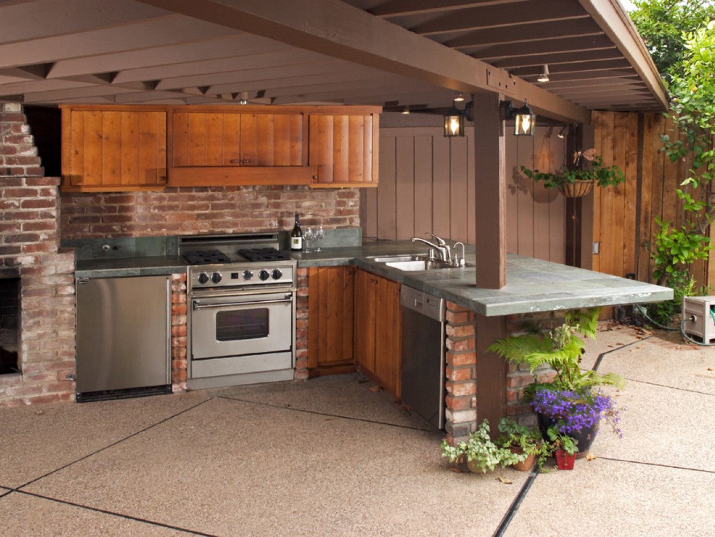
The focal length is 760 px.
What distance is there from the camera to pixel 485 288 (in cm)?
428

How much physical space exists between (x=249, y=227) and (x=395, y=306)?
184 cm

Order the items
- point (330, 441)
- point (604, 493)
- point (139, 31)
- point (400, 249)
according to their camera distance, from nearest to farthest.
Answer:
point (139, 31), point (604, 493), point (330, 441), point (400, 249)

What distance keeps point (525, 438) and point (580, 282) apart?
1004 mm

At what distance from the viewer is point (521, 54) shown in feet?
13.4

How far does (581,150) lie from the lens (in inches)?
293

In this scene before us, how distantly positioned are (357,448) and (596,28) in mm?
2587

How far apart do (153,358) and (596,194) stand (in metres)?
4.61

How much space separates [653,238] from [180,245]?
472 cm

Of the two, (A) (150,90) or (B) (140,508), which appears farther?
(A) (150,90)

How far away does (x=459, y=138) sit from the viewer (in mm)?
7238

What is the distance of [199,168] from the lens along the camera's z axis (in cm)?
580

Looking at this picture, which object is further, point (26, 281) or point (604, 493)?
point (26, 281)

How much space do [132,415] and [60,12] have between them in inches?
114

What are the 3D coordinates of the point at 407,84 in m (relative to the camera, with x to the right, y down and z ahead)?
(0.33, -1.20, 4.94)

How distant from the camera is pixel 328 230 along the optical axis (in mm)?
6488

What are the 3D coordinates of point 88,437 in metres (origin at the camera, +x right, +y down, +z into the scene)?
(-1.63, 1.02, 4.60)

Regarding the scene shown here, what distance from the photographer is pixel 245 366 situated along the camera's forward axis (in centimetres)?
566

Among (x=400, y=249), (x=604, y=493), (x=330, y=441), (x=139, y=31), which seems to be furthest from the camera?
(x=400, y=249)

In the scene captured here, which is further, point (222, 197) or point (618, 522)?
point (222, 197)

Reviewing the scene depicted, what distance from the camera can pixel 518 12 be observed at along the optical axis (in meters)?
3.26

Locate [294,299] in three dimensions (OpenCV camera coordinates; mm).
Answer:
(-472, 236, 5694)

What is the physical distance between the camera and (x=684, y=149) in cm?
706
